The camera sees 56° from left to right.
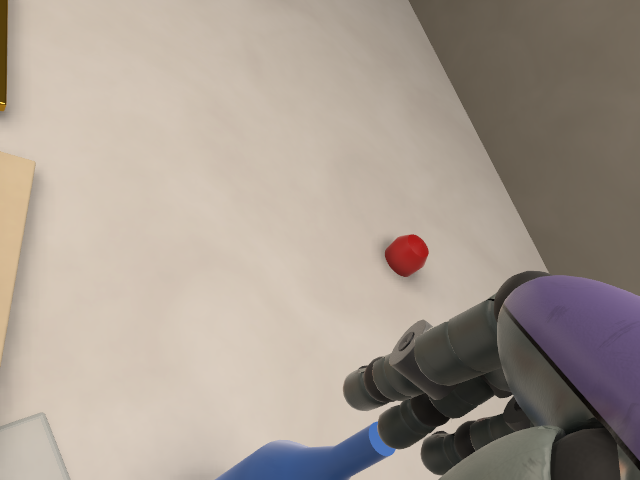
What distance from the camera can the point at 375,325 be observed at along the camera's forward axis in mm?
1106

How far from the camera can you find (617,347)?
85 millimetres

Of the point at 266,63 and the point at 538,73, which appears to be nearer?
the point at 266,63

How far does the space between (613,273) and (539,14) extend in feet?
4.096

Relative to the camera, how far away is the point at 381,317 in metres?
1.129

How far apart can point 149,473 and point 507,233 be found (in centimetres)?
119.4

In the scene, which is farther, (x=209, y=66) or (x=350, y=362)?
(x=209, y=66)

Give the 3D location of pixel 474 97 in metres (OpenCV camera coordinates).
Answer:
(0.772, -0.712, 3.017)

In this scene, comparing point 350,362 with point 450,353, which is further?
point 350,362

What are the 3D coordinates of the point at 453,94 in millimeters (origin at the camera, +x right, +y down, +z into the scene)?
(435, -474, 1969)

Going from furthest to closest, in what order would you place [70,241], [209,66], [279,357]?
[209,66]
[279,357]
[70,241]

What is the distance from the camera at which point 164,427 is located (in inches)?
29.99

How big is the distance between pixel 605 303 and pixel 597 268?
2549 mm

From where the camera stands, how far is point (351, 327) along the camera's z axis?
1066 millimetres

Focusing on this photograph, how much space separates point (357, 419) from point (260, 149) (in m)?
0.554

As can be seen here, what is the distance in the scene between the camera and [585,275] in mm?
2448

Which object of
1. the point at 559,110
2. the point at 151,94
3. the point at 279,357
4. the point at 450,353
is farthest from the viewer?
the point at 559,110

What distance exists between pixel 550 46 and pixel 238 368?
241.0 centimetres

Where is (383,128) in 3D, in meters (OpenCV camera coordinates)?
(0.163, -0.287, 1.553)

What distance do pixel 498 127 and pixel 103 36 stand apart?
2.169 meters

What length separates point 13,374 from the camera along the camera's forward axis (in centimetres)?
69.2

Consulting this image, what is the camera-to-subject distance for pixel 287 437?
2.822 ft

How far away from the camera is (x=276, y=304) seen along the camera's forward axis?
0.992m
